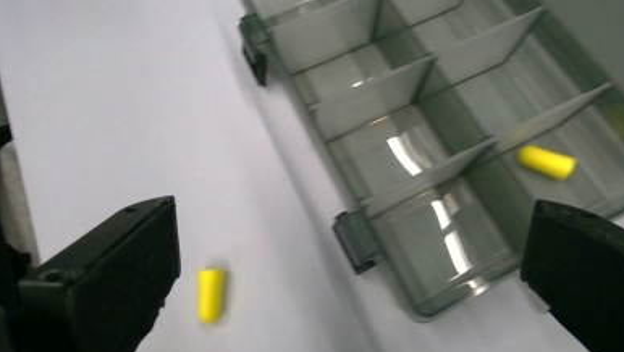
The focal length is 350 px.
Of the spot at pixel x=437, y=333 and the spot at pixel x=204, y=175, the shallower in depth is the spot at pixel x=437, y=333.
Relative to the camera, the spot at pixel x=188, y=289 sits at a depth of 17.4 centimeters.
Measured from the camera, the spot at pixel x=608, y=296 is 6.3 centimeters away.
